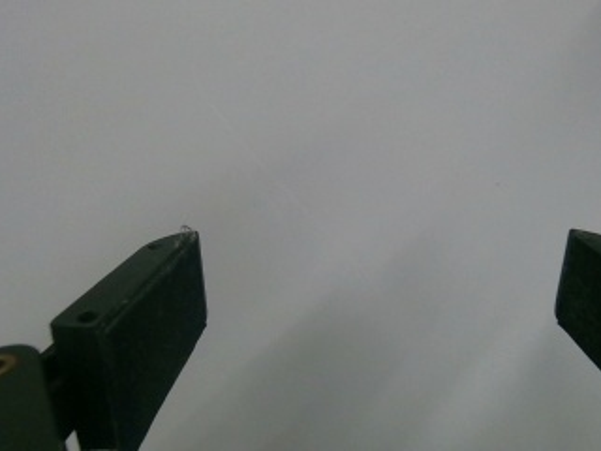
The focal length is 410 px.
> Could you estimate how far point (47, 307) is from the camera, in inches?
6.3 inches
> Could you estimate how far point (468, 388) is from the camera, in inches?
5.1 inches
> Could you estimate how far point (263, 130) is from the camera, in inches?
7.9 inches
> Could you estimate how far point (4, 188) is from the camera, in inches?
7.6 inches
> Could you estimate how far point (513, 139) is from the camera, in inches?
7.3 inches
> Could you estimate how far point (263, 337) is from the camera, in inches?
5.7 inches
